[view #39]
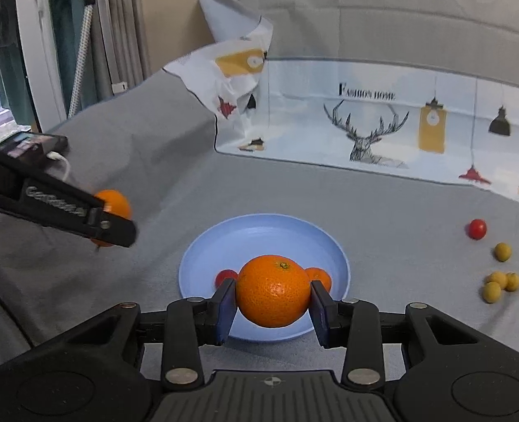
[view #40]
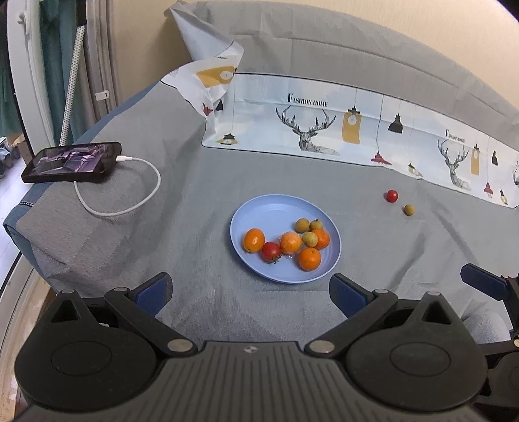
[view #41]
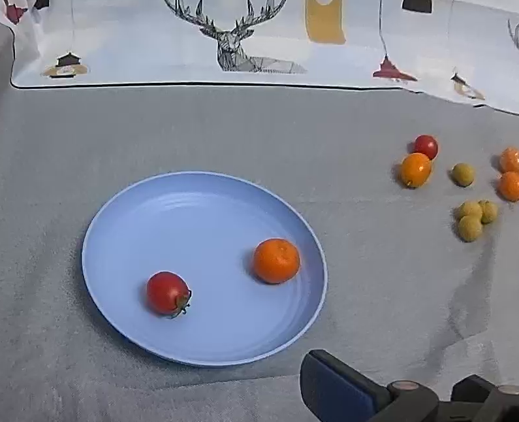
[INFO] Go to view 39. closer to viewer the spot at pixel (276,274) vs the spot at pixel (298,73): The spot at pixel (276,274)
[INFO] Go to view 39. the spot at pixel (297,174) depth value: 556 mm
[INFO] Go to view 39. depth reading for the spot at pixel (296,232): 408 mm
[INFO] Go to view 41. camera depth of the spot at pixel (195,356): 335 mm
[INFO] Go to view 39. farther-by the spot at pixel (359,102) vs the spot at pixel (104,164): 253 mm
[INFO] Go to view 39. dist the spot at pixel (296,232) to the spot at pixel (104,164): 271 mm
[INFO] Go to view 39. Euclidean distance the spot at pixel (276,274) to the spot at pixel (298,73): 624 mm
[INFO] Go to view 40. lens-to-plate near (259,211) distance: 456 mm
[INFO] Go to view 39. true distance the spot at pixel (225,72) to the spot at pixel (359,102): 299 mm
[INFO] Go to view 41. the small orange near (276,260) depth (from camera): 387 mm
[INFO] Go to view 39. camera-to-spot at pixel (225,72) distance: 625 mm
